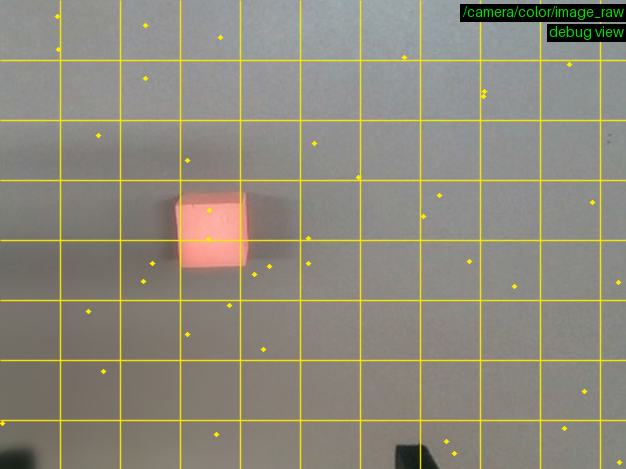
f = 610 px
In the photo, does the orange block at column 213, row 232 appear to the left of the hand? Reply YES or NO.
YES

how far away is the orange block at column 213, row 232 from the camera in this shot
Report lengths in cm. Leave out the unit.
55.4

